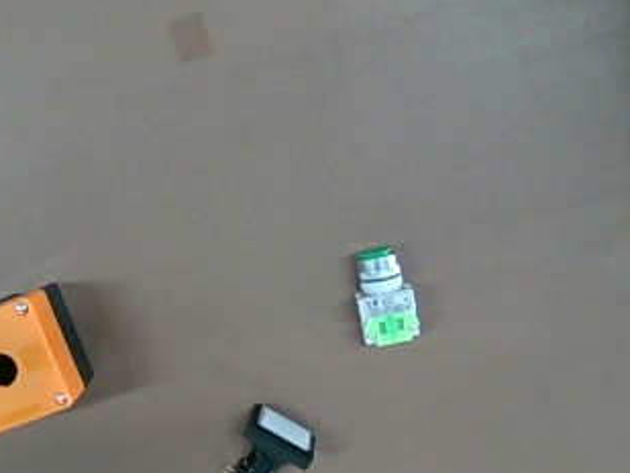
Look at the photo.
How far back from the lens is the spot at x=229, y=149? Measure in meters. 0.54 m.
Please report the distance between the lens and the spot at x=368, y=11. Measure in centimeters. 54 cm.
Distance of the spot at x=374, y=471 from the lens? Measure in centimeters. 58 cm.
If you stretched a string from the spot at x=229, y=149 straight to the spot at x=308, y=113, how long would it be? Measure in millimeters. 60 mm.
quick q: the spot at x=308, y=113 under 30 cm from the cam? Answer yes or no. No.
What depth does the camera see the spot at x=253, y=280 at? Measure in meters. 0.55 m.
